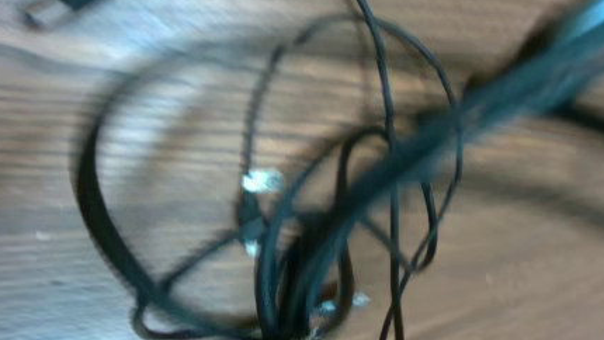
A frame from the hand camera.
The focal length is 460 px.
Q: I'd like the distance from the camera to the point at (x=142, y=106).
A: Roughly 20.6cm
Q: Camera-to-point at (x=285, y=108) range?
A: Roughly 23.8cm
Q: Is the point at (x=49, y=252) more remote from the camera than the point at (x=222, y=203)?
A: No
